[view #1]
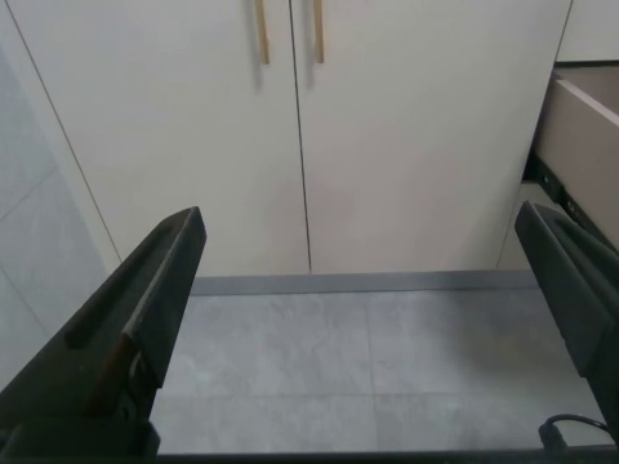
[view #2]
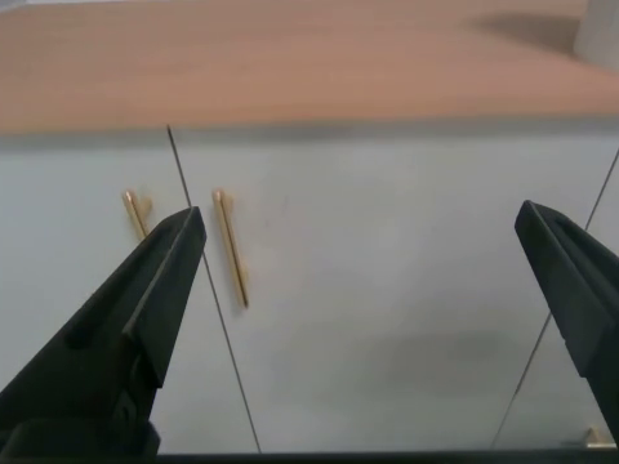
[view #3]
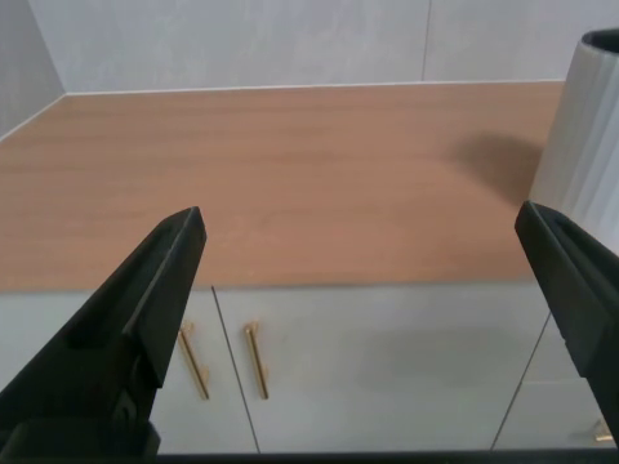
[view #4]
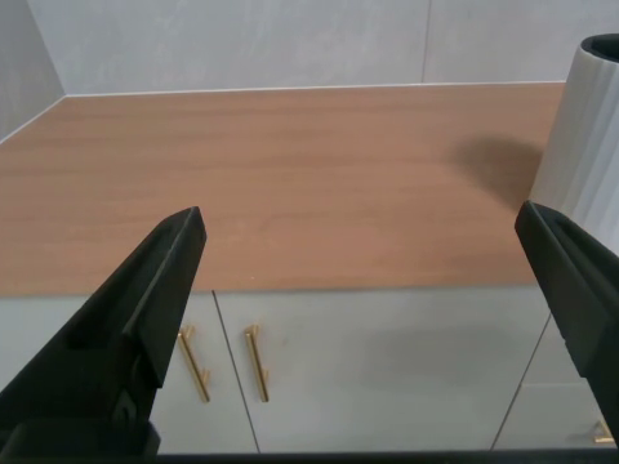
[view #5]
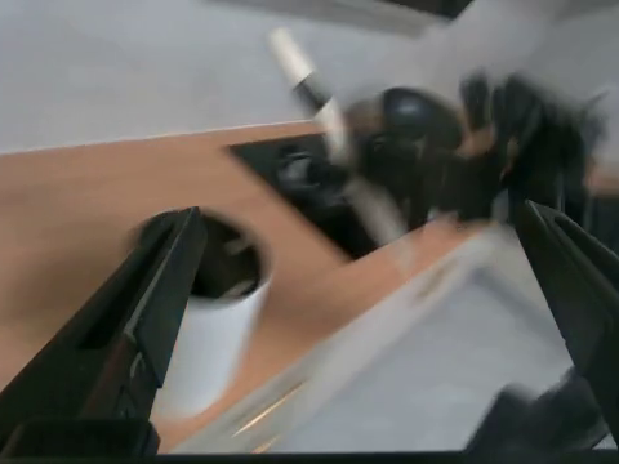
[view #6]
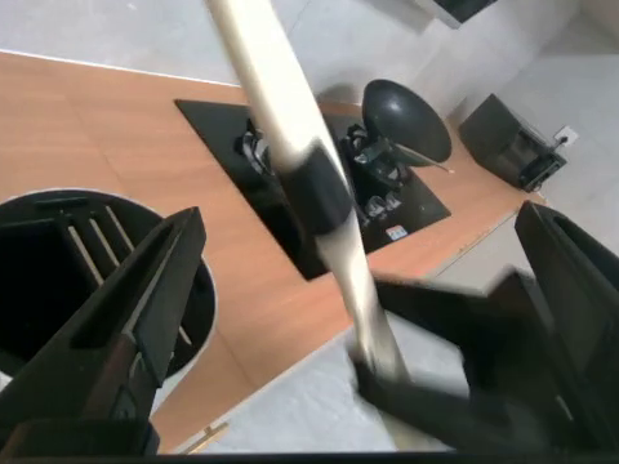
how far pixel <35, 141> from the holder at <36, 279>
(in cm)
39
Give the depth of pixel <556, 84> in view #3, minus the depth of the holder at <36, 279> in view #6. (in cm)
66
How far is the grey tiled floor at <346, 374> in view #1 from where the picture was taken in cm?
86
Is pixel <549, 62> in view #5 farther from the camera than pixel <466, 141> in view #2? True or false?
true
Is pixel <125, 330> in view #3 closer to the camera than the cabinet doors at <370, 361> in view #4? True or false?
true
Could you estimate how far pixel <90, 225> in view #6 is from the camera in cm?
27
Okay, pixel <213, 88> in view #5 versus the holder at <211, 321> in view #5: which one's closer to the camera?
holder at <211, 321> in view #5
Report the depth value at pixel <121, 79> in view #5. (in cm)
85
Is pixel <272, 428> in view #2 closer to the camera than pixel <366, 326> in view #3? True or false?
false
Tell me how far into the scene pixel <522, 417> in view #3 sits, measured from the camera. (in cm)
67
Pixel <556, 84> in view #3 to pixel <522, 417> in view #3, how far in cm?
70
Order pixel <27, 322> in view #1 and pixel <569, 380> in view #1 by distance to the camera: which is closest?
pixel <27, 322> in view #1
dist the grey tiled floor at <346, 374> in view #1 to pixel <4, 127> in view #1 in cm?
73
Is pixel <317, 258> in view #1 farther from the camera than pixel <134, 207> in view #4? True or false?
true
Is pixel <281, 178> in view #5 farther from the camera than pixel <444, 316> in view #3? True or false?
true
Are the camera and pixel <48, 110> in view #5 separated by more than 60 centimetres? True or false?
true
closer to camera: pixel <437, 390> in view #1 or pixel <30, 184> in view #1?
pixel <30, 184> in view #1
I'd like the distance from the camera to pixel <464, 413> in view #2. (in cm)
66
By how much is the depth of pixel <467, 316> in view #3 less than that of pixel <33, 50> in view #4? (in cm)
36
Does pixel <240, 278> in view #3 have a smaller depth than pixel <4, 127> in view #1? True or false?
true
